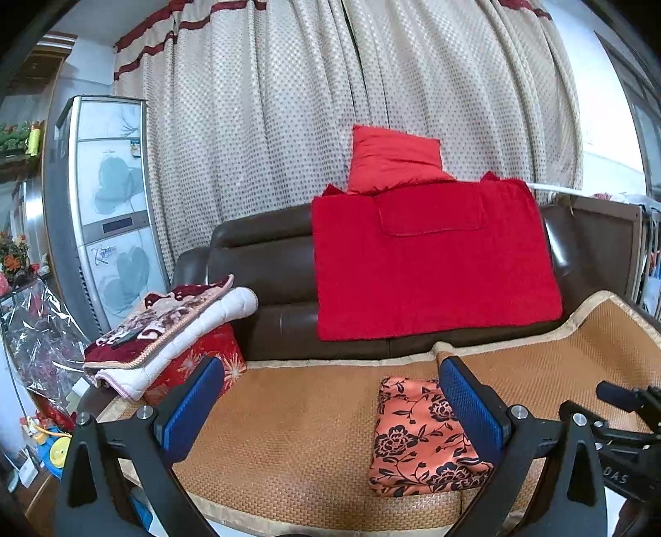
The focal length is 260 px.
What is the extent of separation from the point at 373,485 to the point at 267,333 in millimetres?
547

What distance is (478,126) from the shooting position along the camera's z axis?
90.5 cm

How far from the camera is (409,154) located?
922mm

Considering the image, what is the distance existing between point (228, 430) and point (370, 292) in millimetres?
532

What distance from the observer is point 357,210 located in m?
0.84

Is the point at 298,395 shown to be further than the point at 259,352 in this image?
No

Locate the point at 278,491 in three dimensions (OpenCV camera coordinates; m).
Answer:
(-0.089, 0.369, 0.298)

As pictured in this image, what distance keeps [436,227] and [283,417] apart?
0.68 metres

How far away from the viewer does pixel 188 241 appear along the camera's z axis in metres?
1.14

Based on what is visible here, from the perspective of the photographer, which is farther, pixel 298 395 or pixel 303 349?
pixel 303 349

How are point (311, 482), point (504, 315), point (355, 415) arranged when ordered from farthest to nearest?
point (504, 315) > point (355, 415) > point (311, 482)

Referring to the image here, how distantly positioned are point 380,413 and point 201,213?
111.4 cm

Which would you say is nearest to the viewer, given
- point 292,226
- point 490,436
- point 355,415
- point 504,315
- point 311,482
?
point 490,436

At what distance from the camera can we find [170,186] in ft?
3.46

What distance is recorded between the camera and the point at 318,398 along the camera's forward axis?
53.0cm

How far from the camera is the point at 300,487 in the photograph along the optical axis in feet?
1.00

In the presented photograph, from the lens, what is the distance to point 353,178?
910 mm

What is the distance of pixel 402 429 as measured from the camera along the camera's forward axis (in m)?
0.39

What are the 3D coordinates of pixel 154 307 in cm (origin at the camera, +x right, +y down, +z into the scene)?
(-56.8, 11.7, 67.8)

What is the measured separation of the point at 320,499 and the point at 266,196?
106.5 centimetres

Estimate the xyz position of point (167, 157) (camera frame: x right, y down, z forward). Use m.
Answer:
(-0.811, -0.568, 1.009)

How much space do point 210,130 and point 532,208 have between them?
4.526 ft

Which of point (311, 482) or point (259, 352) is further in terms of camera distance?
point (259, 352)
